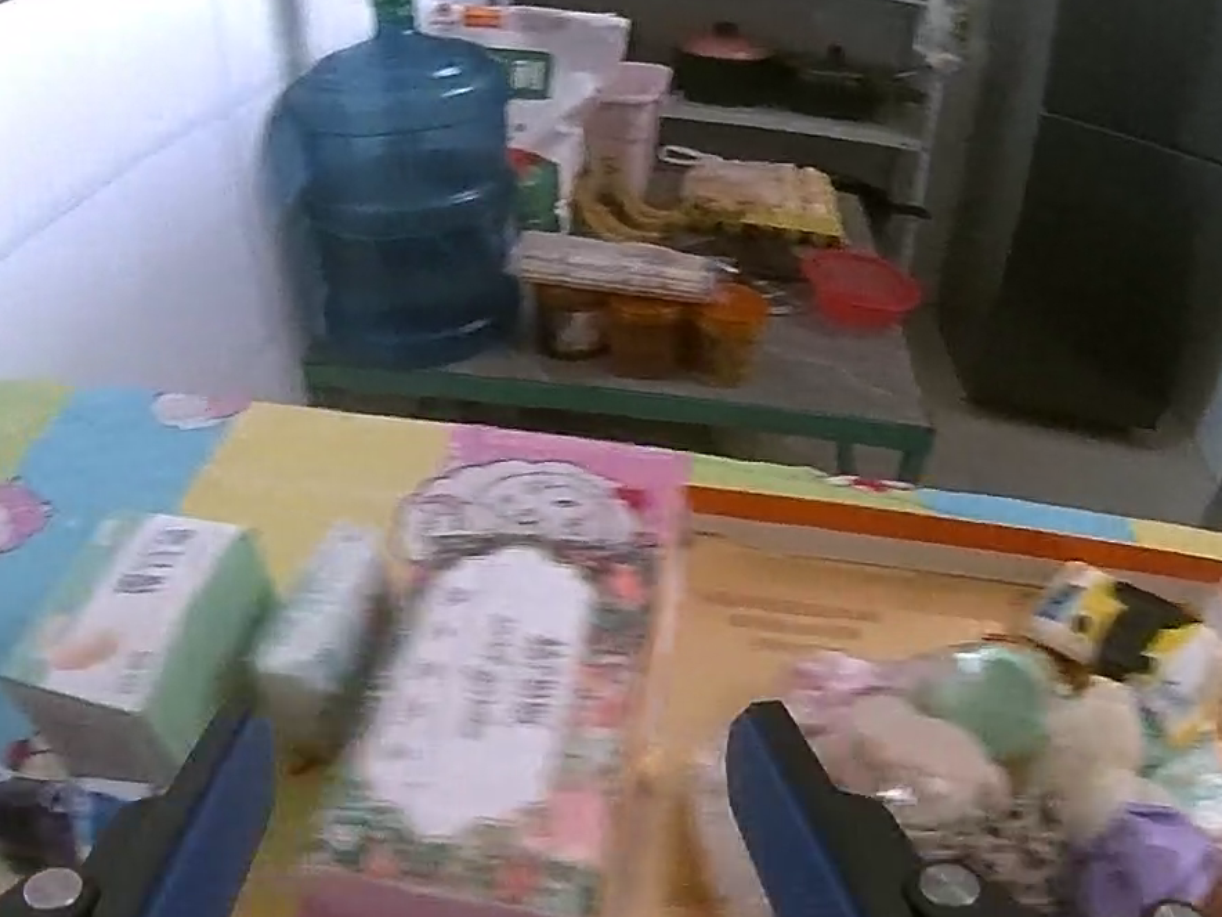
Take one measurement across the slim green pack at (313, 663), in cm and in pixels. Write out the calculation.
Real span ≈ 8.7 cm
Edges: (284, 748), (360, 527)
Apparent span = √((360 − 284)² + (748 − 527)²) = 234 px
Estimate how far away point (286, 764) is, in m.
0.30
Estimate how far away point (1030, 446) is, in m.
1.74
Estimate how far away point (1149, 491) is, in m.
1.60
